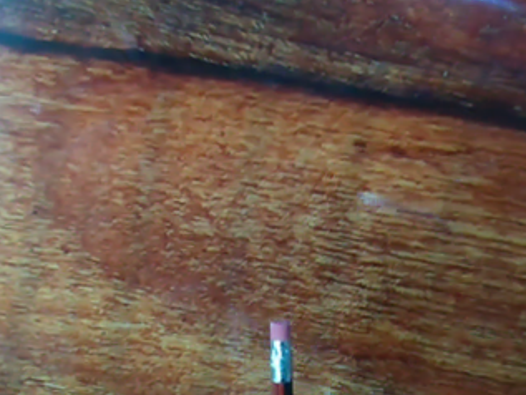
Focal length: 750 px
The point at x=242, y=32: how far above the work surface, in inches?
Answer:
0.0 in
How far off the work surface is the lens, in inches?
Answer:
11.5 in
